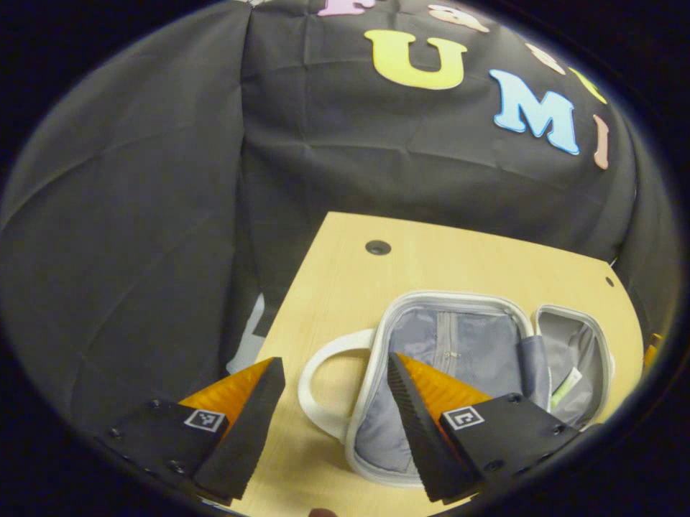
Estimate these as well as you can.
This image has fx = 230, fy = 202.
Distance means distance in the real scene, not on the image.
measured distance pixel x=509, y=210 to pixel x=462, y=118 ... 409 mm
measured distance pixel x=370, y=266 to pixel x=525, y=300 ... 374 mm
measured distance pixel x=392, y=183 to pixel x=385, y=179 ... 28 mm
pixel x=175, y=278 observed depth ... 540 mm
pixel x=525, y=300 camera depth ... 389 mm
